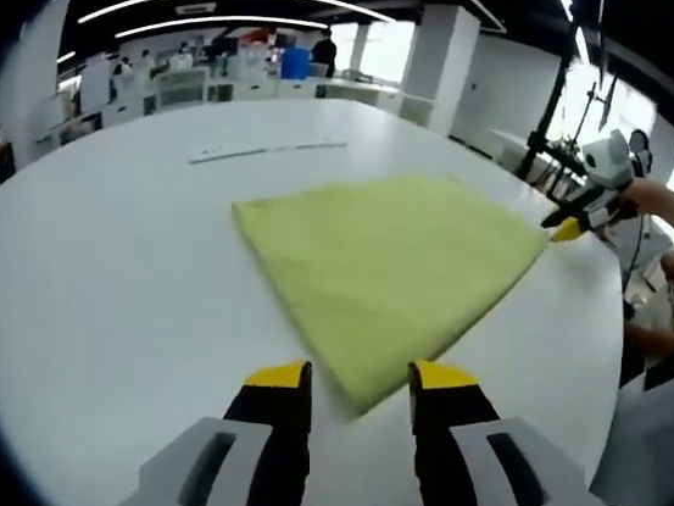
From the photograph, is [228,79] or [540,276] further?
[228,79]

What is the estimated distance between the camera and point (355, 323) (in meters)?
0.16

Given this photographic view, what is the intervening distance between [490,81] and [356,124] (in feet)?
16.14

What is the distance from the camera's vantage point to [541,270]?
0.25 metres

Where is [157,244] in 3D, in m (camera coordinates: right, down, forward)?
(-0.163, -0.008, 0.194)

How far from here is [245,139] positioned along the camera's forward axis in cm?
42.2

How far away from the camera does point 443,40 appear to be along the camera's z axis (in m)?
2.89

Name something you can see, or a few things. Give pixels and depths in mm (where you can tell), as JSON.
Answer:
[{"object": "yellow garment", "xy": [388, 273], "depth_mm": 204}, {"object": "blue container", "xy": [295, 62], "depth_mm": 1997}, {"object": "plain white worktop", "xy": [105, 272]}]

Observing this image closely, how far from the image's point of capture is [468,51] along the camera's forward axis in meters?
3.06

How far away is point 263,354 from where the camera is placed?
141 mm

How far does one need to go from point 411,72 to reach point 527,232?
4.64 meters

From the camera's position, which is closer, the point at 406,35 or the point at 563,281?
the point at 563,281

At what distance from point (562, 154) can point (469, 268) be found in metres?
0.68

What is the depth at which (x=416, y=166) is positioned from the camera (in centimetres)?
43.0

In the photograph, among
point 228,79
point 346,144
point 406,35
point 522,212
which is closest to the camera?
point 522,212

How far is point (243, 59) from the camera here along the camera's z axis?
1608 mm

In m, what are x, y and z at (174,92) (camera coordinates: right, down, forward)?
(-1.307, -1.243, 1.437)

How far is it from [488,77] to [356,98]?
304.3 cm
